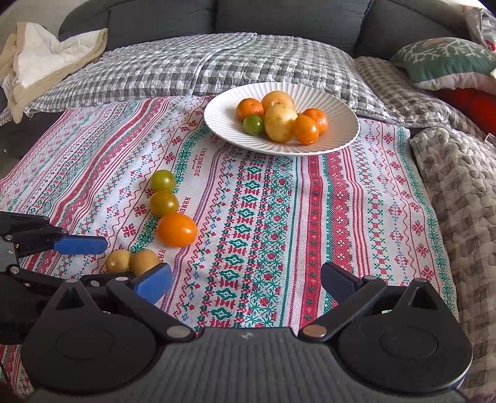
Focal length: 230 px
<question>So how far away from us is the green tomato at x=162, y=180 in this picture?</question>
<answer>23.5 centimetres</answer>
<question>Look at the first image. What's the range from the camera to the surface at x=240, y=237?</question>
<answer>21.4 centimetres</answer>
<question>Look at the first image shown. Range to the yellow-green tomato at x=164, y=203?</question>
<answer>21.6 centimetres</answer>
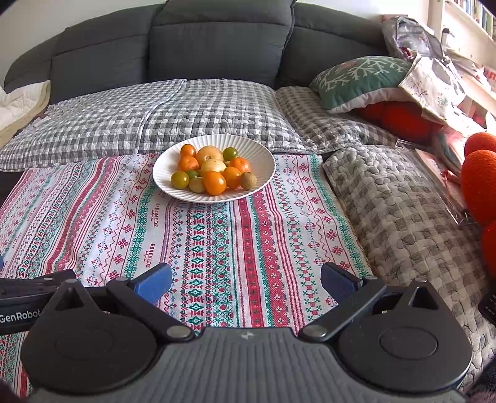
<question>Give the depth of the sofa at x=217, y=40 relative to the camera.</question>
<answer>71.4 centimetres</answer>
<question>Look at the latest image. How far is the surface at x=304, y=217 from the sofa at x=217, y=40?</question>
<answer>79.3 centimetres</answer>
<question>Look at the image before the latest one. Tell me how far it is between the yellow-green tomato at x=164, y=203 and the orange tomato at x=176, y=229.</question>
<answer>3.8 centimetres</answer>
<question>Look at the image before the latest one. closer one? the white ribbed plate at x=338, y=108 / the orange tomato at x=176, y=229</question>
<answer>the orange tomato</answer>
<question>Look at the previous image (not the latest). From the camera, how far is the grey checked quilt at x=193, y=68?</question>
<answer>37.9 centimetres</answer>
